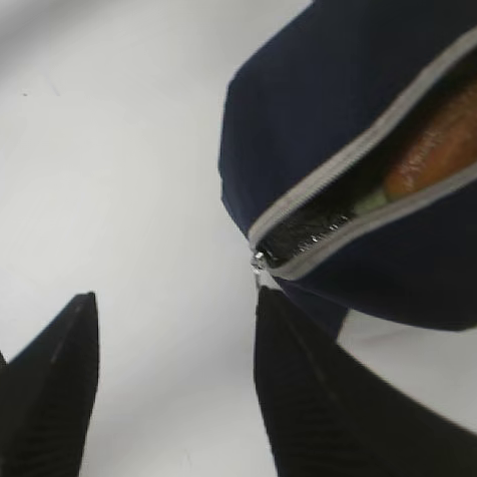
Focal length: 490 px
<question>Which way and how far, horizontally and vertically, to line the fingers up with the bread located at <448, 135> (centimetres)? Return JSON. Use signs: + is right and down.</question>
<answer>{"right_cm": 15, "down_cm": -1}</answer>
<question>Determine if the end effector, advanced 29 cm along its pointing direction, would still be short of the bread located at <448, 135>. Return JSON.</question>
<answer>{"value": false}</answer>
